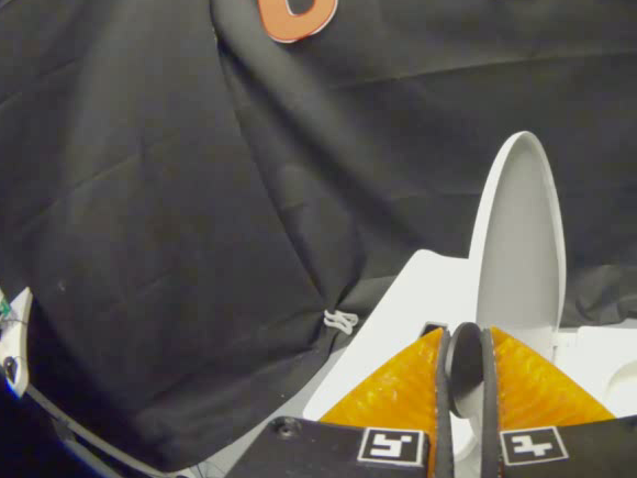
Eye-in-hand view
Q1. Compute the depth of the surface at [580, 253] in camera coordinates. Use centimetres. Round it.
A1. 87

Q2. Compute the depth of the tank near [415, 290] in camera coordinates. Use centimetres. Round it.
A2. 50

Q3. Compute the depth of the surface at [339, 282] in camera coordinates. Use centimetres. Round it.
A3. 152

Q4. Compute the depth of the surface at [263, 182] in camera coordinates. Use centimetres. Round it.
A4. 131

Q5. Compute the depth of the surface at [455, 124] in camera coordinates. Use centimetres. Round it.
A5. 85

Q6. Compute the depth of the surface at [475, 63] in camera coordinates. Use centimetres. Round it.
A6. 70

